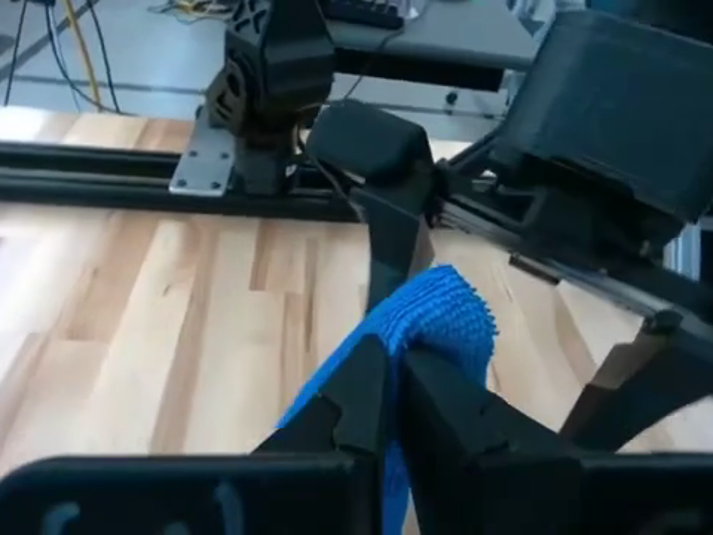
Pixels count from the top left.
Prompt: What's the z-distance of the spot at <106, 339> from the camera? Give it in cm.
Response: 32.7 centimeters

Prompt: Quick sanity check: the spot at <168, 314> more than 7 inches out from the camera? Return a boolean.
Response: true

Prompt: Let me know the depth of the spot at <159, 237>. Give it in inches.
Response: 16.2 inches

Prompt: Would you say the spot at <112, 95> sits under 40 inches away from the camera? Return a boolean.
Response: false

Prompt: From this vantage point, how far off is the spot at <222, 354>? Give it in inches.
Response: 13.0 inches

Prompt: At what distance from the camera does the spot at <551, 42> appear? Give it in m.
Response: 0.105 meters

